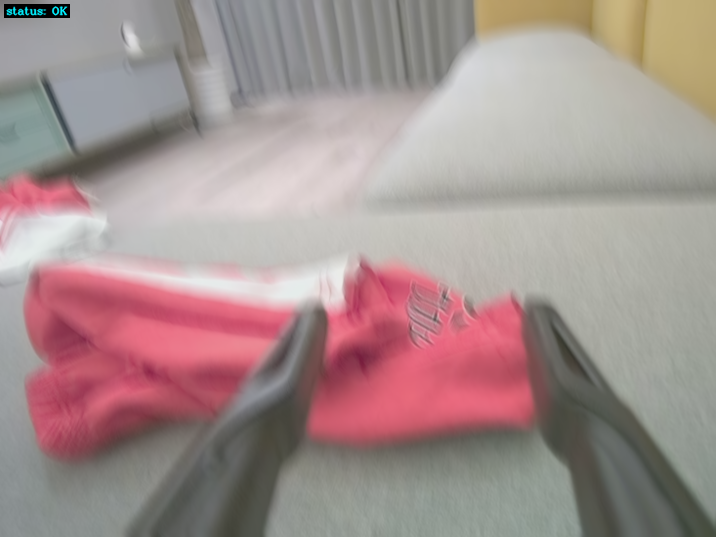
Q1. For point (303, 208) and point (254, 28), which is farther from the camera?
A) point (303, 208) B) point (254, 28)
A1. B)

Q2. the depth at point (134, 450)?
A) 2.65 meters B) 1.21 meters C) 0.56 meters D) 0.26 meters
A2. D)

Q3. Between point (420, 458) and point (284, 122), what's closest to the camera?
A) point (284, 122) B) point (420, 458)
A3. B)

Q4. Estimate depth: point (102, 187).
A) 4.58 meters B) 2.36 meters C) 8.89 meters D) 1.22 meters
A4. B)

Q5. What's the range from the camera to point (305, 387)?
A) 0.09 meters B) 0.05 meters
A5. A)

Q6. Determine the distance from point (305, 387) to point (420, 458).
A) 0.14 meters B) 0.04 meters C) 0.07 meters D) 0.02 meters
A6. A)

